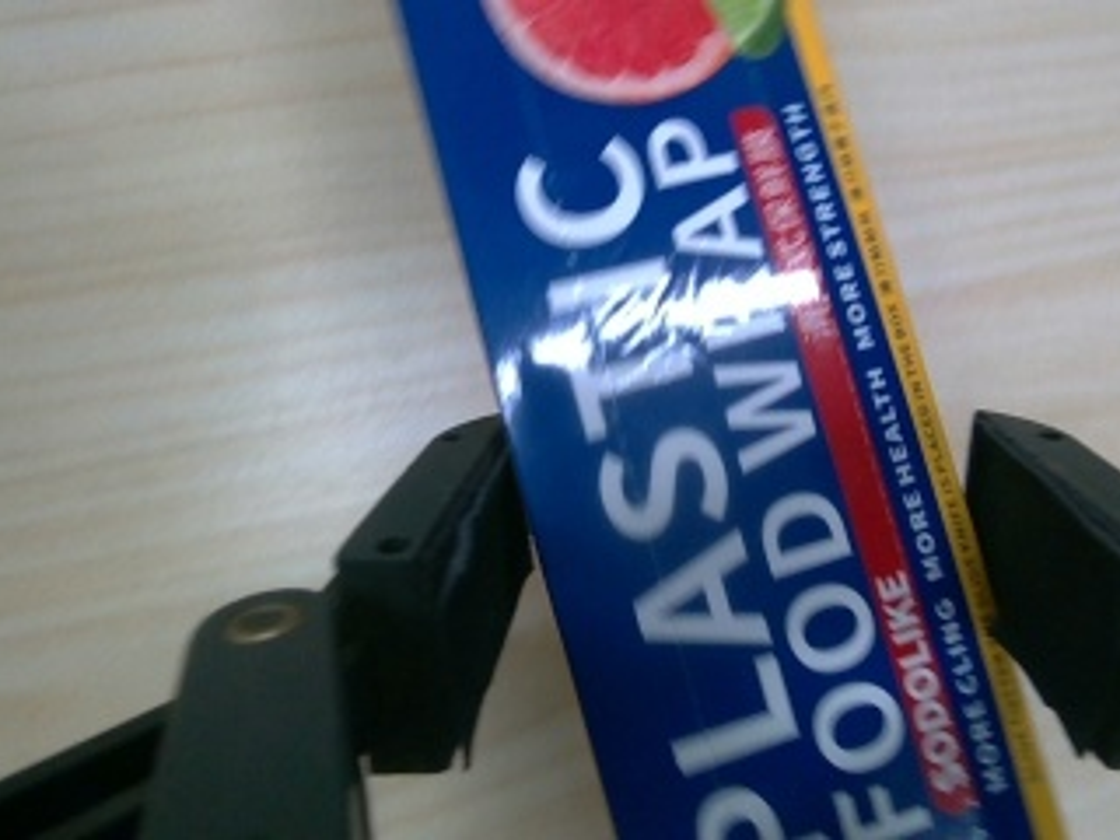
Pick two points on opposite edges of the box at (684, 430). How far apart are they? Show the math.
Physical size ≈ 4.5 cm
Edges: (524, 475), (922, 364)
Apparent size = sqrt((922 - 524)^2 + (475 - 364)^2) = 413 px
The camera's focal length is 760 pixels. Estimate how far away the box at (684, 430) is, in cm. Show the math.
Depth = focal length * physical size / apparent size = 760 * 4.5 / 413 = 8.3 cm
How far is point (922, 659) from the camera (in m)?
0.080
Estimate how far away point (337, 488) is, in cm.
12.7
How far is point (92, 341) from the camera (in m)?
0.122
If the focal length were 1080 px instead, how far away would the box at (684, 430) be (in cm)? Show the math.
Depth = focal length * physical size / apparent size = 1080 * 4.5 / 413 = 11.8 cm
